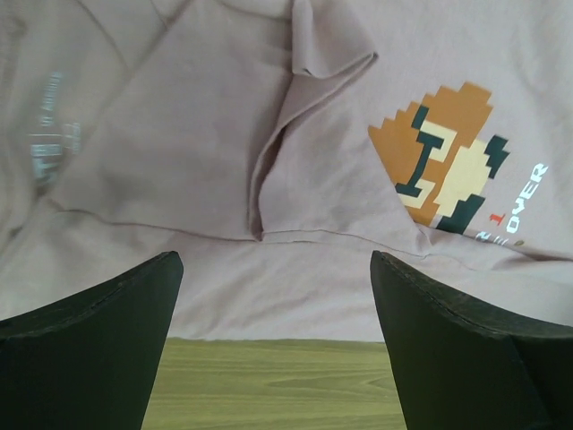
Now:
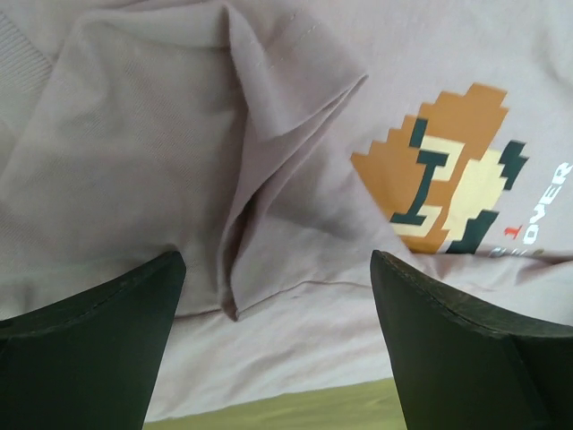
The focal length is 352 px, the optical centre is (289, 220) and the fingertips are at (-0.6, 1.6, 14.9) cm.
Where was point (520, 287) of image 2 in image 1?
[503, 273]
